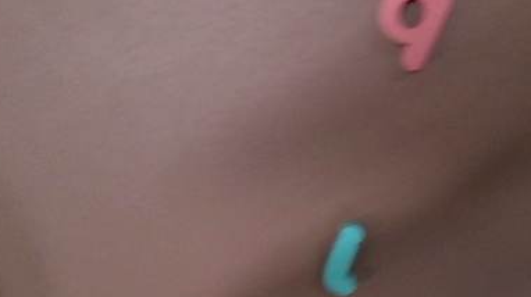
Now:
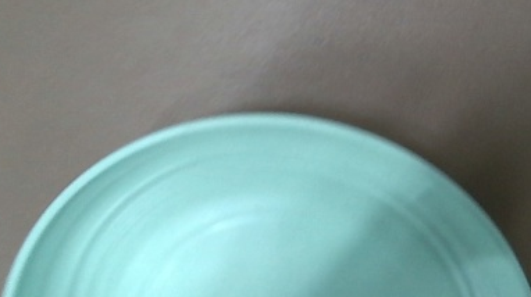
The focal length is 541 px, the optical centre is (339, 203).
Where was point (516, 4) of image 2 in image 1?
[6, 96]
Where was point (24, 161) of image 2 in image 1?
out of view
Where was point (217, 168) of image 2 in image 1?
out of view
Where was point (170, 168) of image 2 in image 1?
out of view
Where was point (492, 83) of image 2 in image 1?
out of view
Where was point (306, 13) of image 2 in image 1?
out of view
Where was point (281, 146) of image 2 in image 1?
out of view
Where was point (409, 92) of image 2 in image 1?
out of view
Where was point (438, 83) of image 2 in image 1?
out of view
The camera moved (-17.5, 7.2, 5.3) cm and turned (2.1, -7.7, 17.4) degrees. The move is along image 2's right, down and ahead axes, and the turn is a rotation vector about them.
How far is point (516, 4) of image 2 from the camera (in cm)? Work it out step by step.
In image 1: (6, 96)
Lens distortion: small
Without the rotation = (6, 96) rotated by (-2.1, 7.7, -17.4) degrees = (87, 209)
Shift in x = 87 − 516 = -429 px
Pixels from centre = 87 − 339 = -252 px
Depth = (focal length × move right − pixels from centre × move ahead) / shift = (541 × (-17.5) − (-252) × 5.3) / (-429) = (-9467.5 − (-1335.6)) / (-429) = -8131.9 / (-429) = 19.0 cm
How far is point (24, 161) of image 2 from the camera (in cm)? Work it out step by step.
In image 1: out of view, so can't triangulate
Depth by eye ≈ 20.2 cm
